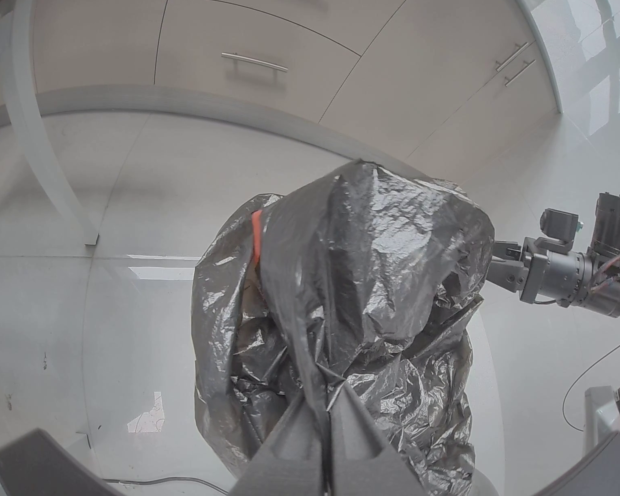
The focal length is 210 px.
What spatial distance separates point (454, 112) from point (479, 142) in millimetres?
231

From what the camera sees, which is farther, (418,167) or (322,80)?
(418,167)

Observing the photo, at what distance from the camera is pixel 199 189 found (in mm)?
432

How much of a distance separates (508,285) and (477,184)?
965 mm

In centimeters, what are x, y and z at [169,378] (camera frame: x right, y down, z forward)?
(-22.0, 19.3, 25.0)

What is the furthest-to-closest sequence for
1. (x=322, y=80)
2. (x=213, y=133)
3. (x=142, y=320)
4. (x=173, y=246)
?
1. (x=213, y=133)
2. (x=322, y=80)
3. (x=173, y=246)
4. (x=142, y=320)

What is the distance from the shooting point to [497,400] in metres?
0.529

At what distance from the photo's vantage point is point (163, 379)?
0.246 metres

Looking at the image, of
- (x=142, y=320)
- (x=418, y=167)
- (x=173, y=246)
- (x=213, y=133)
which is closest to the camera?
(x=142, y=320)

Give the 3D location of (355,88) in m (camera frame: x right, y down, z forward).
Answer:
(0.116, -0.434, 0.487)

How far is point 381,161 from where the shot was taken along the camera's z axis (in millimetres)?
789

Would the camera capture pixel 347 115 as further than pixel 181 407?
Yes

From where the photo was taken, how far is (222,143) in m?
0.527

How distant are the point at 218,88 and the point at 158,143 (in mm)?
199

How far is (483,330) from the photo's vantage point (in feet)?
2.235

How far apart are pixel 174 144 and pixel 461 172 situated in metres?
1.101

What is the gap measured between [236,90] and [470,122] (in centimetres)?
76.0

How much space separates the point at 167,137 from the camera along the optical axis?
18.00 inches

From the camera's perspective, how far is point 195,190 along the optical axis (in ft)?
1.401

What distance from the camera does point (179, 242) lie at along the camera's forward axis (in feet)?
1.184

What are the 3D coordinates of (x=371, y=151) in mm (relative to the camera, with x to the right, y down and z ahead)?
(221, -359, 728)

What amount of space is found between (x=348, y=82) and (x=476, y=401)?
3.535 feet

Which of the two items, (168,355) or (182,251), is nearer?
(168,355)
